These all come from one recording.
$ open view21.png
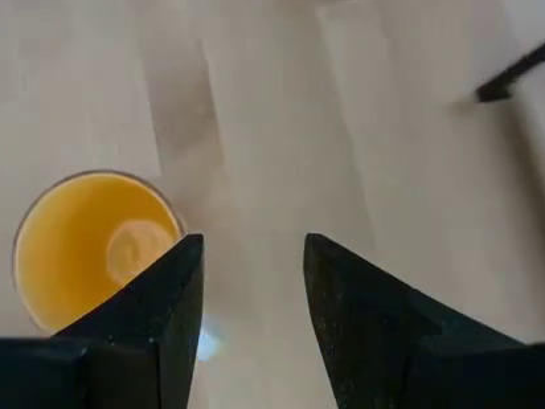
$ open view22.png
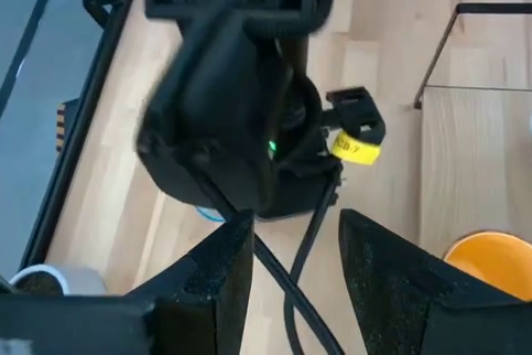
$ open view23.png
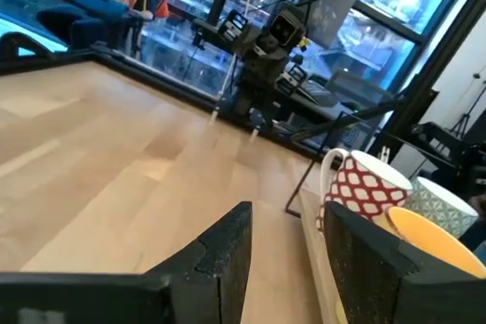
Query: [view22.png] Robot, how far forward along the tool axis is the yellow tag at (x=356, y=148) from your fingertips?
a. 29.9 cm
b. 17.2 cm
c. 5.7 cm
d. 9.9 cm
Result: b. 17.2 cm
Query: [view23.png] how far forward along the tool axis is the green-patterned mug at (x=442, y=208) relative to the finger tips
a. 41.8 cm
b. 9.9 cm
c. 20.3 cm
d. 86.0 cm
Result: c. 20.3 cm
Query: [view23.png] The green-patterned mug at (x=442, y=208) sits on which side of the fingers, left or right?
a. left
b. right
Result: b. right
